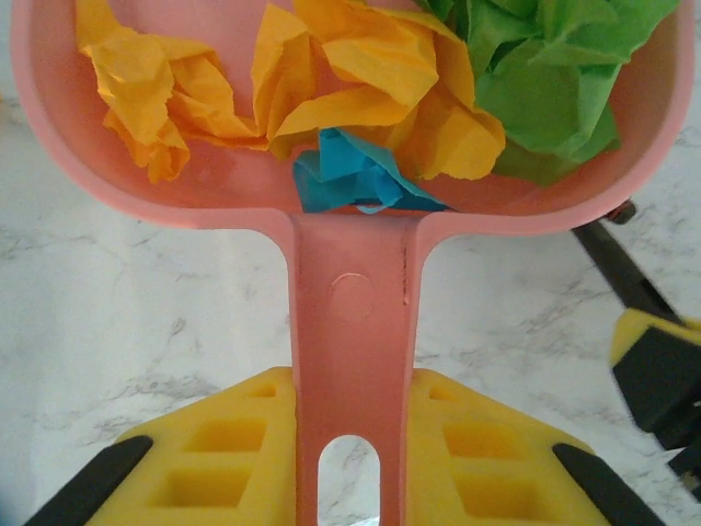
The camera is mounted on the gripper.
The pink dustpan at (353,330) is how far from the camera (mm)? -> 86 mm
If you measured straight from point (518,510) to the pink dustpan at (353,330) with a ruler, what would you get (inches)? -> 1.6 in
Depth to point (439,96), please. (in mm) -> 92 mm
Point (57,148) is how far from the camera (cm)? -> 8.0 cm
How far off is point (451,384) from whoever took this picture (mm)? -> 86 mm
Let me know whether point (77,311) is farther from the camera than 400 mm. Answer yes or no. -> No
